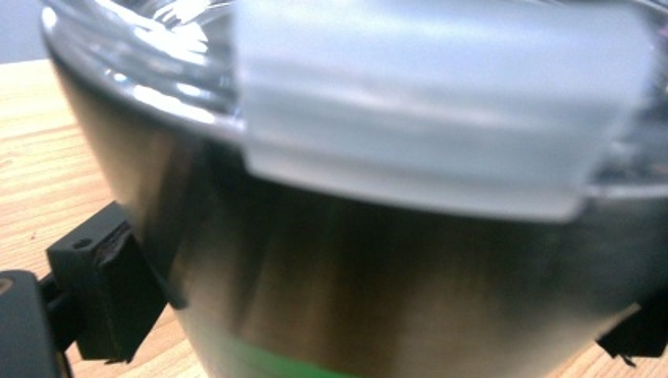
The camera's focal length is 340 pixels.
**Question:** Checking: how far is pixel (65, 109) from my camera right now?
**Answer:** about 31.7 centimetres

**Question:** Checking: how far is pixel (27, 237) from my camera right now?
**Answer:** about 21.0 centimetres

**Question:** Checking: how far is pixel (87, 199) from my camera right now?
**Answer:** about 23.5 centimetres

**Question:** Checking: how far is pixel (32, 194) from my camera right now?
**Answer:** about 23.5 centimetres

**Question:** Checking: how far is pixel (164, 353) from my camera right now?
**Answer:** about 16.7 centimetres

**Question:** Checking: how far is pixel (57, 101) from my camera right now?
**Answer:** about 32.5 centimetres

